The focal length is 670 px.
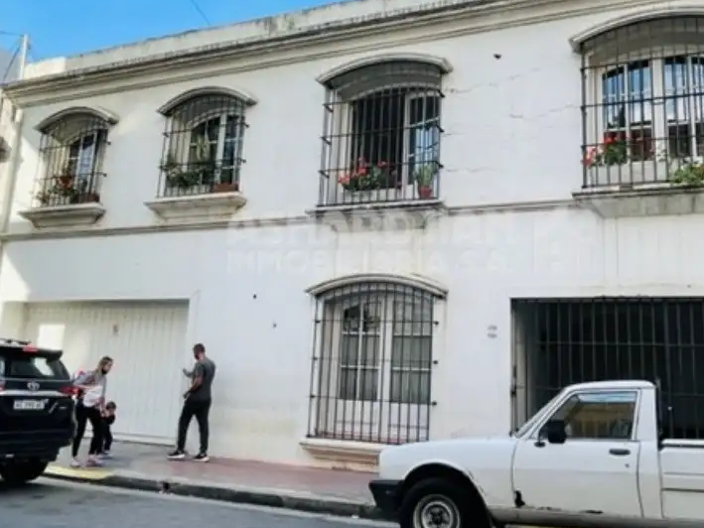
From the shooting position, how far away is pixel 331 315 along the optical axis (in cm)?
1044

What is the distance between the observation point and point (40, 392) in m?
8.08

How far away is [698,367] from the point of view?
9950mm

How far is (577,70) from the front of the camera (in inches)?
355

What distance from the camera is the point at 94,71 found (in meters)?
13.1

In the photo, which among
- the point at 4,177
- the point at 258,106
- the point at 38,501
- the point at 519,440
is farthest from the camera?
the point at 4,177

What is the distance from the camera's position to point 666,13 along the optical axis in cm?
840

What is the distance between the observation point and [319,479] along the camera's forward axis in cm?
904

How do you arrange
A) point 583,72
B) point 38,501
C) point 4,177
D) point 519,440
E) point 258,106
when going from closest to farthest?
1. point 519,440
2. point 38,501
3. point 583,72
4. point 258,106
5. point 4,177

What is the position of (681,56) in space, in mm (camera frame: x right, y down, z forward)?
(4467, -2822, 8623)

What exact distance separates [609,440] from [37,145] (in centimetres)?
1260

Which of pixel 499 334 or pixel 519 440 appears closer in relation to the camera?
pixel 519 440

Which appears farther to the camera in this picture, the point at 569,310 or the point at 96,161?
the point at 96,161

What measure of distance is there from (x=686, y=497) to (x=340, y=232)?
6.55 m

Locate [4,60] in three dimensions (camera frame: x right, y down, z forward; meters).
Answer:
(-7.31, -4.33, 14.75)

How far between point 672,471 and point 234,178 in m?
8.54

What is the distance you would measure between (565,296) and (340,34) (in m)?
5.56

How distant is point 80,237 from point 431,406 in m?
7.47

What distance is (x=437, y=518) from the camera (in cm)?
575

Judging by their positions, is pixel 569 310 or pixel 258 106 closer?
pixel 569 310

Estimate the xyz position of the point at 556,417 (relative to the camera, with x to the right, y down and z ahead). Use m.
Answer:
(1.72, 1.28, 5.52)

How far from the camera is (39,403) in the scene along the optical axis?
7993 millimetres

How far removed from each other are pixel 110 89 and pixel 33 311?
455 cm
